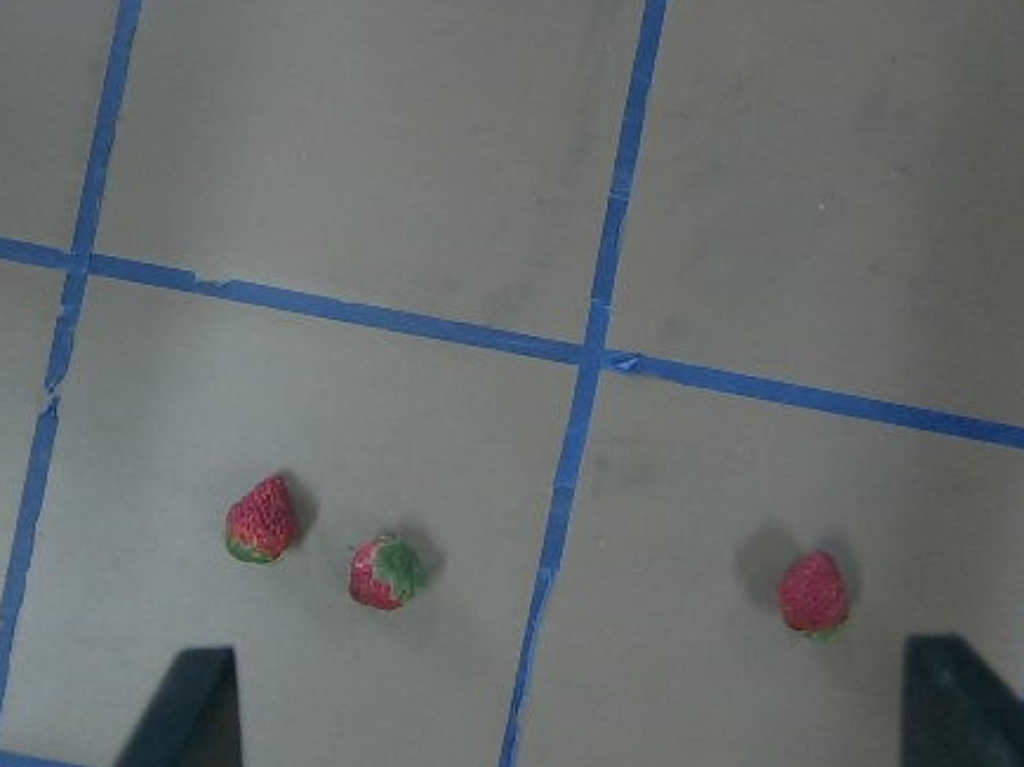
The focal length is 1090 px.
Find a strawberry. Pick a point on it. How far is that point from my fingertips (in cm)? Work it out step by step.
Where the fingertips would meet: at (563, 668), depth ~ 16.0 cm
Strawberry: at (260, 518), depth ~ 49.5 cm
Forward = object depth - fingertip depth = 49.5 - 16.0 = 33.5 cm
Right of the fingertips ~ -11.2 cm
Down from the fingertips ~ 5.3 cm
Distance = sqrt(forward**2 + right**2 + down**2) = sqrt(33.5**2 + (-11.2)**2 + 5.3**2) = 35.7 cm
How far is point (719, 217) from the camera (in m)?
0.514
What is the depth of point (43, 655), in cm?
50.9
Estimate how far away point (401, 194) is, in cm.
51.1
